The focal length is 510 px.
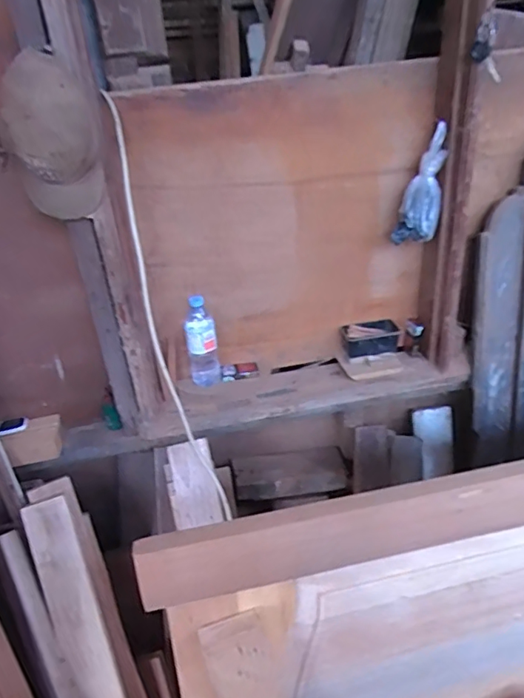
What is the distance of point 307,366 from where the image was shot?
135.3cm

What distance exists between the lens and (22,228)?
3.393 ft

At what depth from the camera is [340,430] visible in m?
1.357

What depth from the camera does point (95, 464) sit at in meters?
1.258

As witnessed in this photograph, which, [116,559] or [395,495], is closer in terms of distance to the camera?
[395,495]

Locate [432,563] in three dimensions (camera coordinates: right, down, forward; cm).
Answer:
(26.8, 33.7, 79.8)

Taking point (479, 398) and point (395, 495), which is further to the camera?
point (479, 398)

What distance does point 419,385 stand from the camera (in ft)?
4.257

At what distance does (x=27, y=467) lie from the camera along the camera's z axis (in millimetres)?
1175

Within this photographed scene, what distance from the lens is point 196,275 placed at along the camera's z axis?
3.839ft

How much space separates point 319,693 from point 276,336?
0.763 metres

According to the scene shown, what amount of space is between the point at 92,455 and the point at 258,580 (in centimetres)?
66.0

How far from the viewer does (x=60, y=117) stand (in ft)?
2.512

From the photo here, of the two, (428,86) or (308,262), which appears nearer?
(428,86)

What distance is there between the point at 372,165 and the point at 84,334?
738 millimetres

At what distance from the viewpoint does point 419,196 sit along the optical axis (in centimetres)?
108.2

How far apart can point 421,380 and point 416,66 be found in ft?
2.314

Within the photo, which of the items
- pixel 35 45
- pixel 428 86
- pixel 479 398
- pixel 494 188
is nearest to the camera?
pixel 35 45

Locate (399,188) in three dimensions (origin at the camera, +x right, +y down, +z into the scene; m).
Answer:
(0.310, -0.364, 1.149)

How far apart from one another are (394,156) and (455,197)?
161 mm

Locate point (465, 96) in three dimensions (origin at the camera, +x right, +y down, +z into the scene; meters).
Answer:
(0.384, -0.477, 0.960)

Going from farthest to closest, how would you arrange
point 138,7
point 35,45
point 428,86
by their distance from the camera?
point 428,86 → point 138,7 → point 35,45

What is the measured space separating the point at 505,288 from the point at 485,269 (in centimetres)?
6.7
